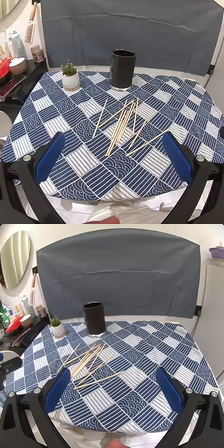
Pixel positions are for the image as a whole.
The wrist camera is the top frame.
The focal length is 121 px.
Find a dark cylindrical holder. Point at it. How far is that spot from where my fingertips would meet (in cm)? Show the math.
Where the fingertips would meet: pixel (112, 130), depth ≈ 13.1 cm
Dark cylindrical holder: pixel (123, 69), depth ≈ 47.2 cm
Forward = object depth - fingertip depth = 47.2 - 13.1 = 34.1 cm
Right of the fingertips ≈ 4.1 cm
Down from the fingertips ≈ -15.4 cm
Straight-line distance = √(forward² + right² + down²) = √(34.1² + 4.1² + (-15.4)²) = 37.6 cm
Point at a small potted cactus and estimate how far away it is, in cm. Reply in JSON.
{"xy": [69, 76], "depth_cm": 48.3}
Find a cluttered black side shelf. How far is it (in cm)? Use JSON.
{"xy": [30, 83], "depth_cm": 49.7}
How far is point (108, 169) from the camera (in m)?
0.28
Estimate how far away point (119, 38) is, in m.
0.59
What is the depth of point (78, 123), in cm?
38.1
